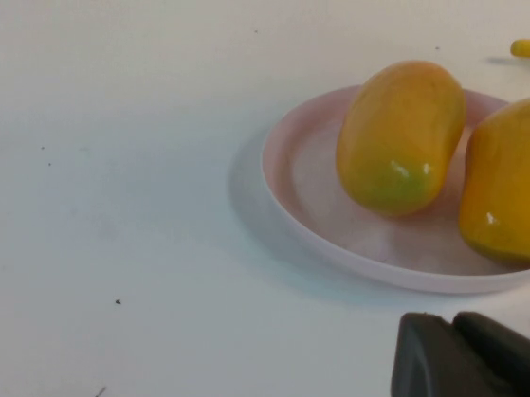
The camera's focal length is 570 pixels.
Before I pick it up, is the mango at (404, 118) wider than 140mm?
No.
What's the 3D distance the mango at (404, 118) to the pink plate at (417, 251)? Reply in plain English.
As the crow flies, the mango at (404, 118) to the pink plate at (417, 251) is 70mm.
